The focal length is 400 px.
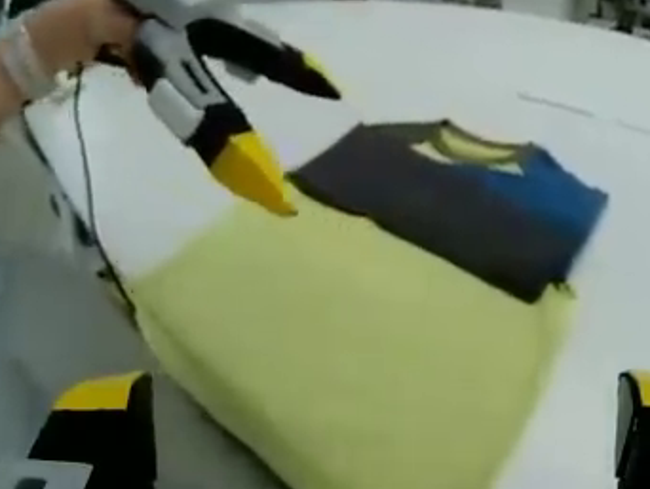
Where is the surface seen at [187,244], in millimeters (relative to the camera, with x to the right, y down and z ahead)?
(-150, 2, 420)

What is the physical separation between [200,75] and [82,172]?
58.6 centimetres

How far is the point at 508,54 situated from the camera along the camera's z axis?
27.24 inches

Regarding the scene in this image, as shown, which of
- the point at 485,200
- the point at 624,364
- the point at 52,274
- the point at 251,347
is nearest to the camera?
the point at 624,364

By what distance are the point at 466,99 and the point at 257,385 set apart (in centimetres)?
50.2

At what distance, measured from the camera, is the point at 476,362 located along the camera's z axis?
0.264 meters

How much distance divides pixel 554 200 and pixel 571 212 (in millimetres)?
23

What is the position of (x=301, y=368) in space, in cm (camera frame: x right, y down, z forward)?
(-1.9, 9.2, 29.2)

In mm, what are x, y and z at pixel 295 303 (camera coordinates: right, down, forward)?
(-25, 50, 338)

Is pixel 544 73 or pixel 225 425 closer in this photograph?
pixel 225 425

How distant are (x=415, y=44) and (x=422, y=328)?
72.1cm

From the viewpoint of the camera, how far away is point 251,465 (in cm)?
24.5

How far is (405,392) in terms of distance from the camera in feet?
0.858

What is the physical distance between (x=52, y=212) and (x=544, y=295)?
68.6cm

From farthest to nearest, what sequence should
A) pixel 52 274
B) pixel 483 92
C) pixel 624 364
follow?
pixel 483 92
pixel 52 274
pixel 624 364

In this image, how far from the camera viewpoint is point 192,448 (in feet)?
0.848

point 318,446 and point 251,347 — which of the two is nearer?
point 318,446

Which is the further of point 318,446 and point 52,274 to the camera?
point 52,274

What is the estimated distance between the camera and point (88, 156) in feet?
2.225

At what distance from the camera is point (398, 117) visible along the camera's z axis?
0.553 m

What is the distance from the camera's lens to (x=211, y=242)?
16.27 inches

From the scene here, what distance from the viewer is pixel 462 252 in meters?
0.340

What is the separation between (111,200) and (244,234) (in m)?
0.267
